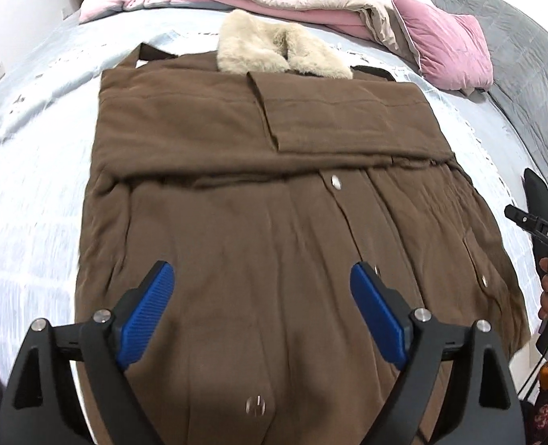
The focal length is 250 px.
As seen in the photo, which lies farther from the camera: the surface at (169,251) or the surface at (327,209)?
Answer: The surface at (327,209).
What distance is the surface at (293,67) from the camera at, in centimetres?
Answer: 33.7 cm.
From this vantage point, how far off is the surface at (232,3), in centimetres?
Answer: 48.9 cm.
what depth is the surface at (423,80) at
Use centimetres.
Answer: 50.2 cm.
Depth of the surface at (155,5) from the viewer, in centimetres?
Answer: 45.2 cm.
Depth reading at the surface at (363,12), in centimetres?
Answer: 50.2 cm.
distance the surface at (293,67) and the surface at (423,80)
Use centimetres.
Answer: 43.9 cm.
